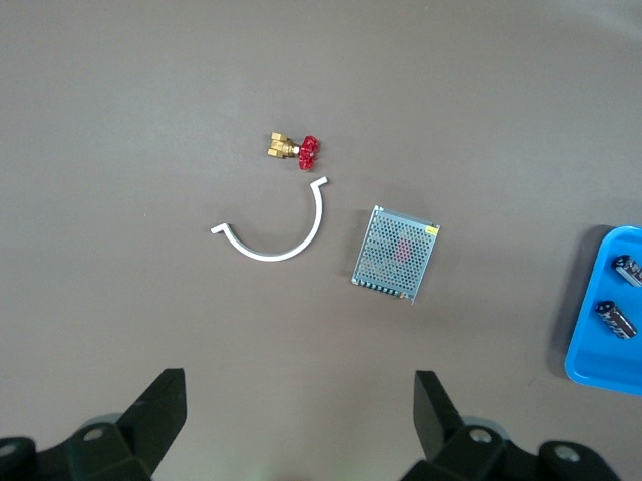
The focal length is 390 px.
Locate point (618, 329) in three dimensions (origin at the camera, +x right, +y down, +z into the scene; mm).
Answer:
(467, 134, 612)

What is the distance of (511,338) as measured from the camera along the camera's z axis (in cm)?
64.9

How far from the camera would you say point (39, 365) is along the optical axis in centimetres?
67.1

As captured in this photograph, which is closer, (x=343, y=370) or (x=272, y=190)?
(x=272, y=190)

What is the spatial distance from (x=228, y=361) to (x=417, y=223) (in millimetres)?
391

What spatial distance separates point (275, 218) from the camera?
0.63 metres

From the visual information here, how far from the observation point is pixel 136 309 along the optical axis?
0.65 m

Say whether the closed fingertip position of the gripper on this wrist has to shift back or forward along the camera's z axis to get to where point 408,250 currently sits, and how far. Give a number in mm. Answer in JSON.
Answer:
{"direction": "forward", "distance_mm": 429}

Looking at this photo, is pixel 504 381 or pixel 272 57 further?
pixel 504 381

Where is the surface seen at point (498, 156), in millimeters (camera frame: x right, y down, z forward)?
(273, -138, 607)

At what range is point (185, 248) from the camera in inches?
25.10

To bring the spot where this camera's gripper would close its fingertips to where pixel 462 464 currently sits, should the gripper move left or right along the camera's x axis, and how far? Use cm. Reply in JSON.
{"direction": "right", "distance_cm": 4.3}

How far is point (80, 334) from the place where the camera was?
0.66m

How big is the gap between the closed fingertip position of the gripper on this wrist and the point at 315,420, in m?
0.57

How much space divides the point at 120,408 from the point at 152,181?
40.4 centimetres

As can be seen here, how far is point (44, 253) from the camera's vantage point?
64.2 centimetres

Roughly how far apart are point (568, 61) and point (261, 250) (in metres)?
0.56

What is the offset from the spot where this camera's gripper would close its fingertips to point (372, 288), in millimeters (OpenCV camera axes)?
(88, 7, 462)

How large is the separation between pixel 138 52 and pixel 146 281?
362 mm

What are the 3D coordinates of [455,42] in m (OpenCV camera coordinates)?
(0.199, -0.306, 0.584)

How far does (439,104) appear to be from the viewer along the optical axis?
59.7 centimetres

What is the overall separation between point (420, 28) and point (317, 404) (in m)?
0.63

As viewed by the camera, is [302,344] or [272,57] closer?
[272,57]

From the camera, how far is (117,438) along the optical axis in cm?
10.3

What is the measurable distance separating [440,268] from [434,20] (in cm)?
38.0
